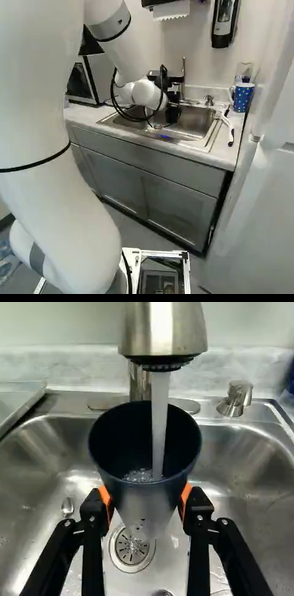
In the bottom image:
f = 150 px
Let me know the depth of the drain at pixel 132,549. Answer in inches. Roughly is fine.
14 in
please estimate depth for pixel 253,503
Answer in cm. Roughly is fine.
32 cm
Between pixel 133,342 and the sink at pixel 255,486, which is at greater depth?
the sink at pixel 255,486
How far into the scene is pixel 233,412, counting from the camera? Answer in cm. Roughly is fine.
31 cm
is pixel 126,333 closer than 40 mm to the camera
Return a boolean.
false
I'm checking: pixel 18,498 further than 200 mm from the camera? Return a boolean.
true
